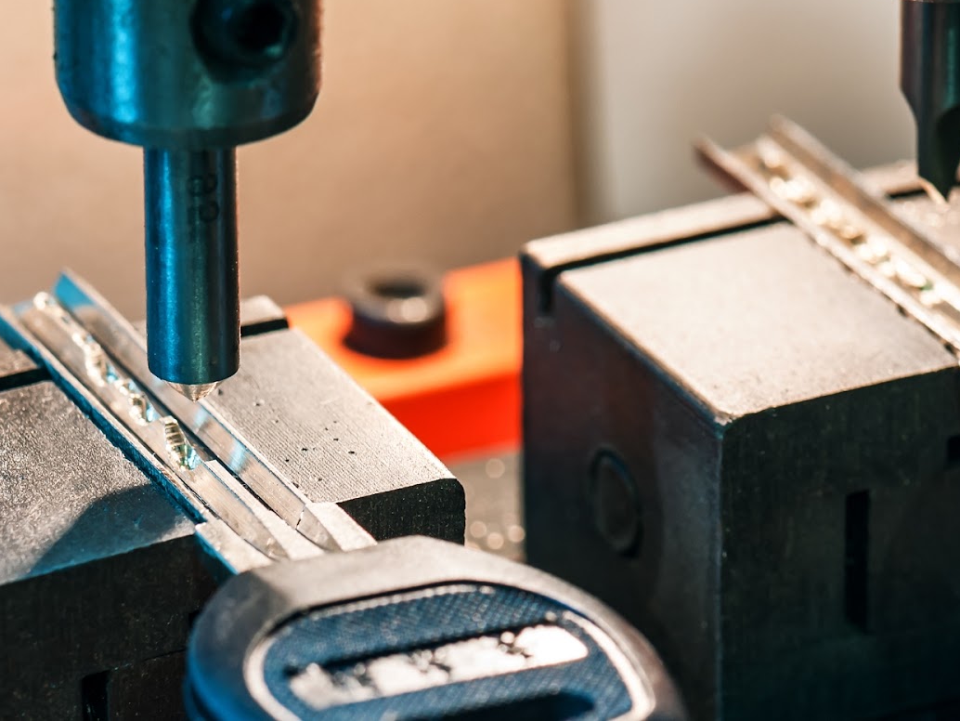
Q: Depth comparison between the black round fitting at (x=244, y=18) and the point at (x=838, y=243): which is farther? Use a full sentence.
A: For the black round fitting at (x=244, y=18) versus the point at (x=838, y=243), the deeper object is the point at (x=838, y=243).
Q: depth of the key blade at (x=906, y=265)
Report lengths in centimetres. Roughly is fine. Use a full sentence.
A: The key blade at (x=906, y=265) appears at a camera distance of 23 cm.
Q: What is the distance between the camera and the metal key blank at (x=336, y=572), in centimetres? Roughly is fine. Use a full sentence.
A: The range from the camera to the metal key blank at (x=336, y=572) is 18 cm.
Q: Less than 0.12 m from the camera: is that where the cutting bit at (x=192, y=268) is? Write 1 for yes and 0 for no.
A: 0
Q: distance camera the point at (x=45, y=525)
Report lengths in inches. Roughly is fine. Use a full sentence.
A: The point at (x=45, y=525) sits 8 in from the camera.
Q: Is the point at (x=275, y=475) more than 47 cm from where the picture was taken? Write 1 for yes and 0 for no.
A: 0
